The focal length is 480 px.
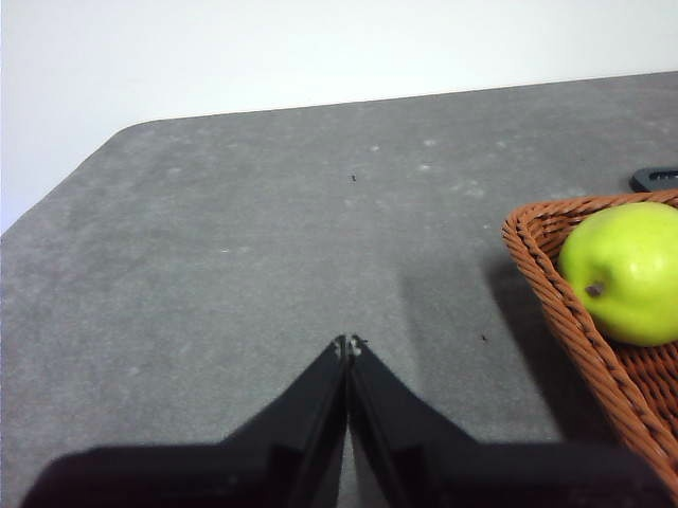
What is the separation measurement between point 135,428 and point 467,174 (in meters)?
0.373

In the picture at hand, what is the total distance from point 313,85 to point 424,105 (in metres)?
0.168

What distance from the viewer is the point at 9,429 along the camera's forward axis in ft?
0.874

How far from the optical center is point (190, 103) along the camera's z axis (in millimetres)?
724

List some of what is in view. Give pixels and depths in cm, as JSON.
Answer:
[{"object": "brown wicker basket", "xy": [550, 275], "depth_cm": 23.4}, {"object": "green apple", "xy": [625, 271], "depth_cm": 22.3}]

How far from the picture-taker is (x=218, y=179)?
1.749 feet

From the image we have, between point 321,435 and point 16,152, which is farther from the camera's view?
point 16,152

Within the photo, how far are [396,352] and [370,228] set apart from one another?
15.1 cm

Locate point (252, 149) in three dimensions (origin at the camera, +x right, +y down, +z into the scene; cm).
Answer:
(-11.8, -13.2, 60.4)

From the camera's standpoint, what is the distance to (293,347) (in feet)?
0.990

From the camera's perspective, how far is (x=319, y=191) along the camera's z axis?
48.7 centimetres

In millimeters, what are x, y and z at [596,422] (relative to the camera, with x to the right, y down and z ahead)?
(124, 83, 239)

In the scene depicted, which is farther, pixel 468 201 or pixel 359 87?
pixel 359 87

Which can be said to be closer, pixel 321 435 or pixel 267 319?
pixel 321 435

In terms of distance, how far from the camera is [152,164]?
0.587m

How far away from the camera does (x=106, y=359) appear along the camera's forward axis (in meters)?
0.307

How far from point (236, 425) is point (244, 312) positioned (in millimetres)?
94

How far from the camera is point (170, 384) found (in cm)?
28.4
